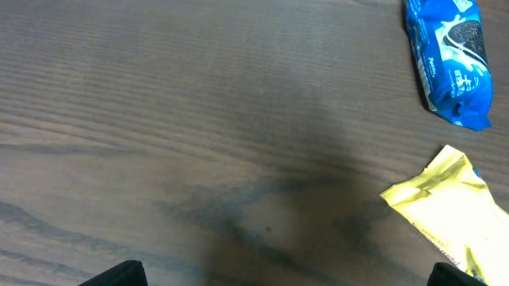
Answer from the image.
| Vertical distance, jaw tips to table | 10 centimeters |
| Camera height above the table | 20 centimeters |
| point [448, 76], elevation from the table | 4 centimeters |
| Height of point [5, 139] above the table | 0 centimeters |
